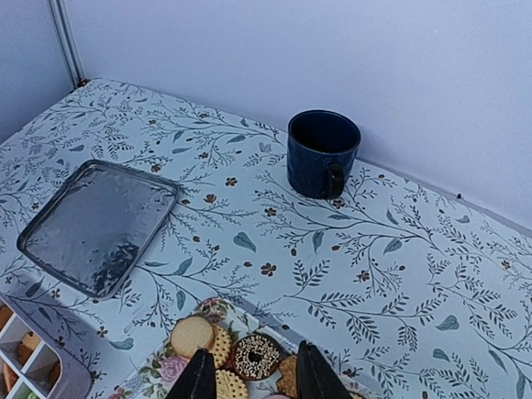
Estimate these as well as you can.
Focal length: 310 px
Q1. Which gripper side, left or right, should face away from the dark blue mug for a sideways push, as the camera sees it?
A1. Left.

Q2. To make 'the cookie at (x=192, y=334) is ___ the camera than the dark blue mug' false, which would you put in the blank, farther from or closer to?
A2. Farther from.

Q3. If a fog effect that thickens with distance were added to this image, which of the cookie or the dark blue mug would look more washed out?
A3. The dark blue mug.

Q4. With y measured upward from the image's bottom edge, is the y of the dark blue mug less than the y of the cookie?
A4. No.

